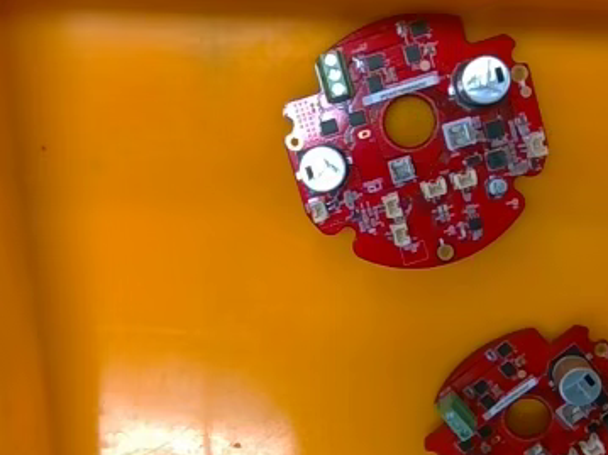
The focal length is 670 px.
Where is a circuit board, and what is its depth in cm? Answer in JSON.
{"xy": [486, 117], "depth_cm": 23.8}
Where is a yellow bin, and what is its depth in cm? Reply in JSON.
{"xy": [127, 293], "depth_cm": 27.5}
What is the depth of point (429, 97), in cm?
23.8
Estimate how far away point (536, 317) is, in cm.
27.4
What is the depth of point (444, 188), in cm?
24.3
